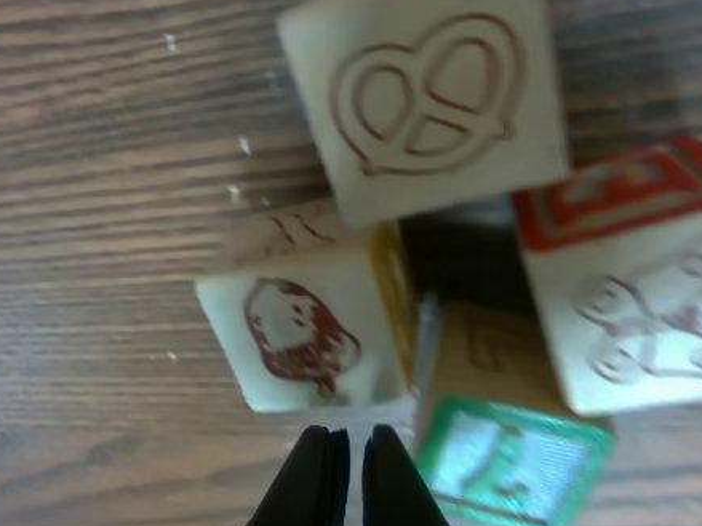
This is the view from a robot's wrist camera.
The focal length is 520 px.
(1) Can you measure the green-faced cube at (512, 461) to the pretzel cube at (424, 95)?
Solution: 6.2 cm
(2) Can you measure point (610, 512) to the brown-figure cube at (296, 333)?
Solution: 10.2 cm
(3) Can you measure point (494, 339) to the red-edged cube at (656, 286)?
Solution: 3.4 cm
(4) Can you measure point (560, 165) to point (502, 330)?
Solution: 4.4 cm
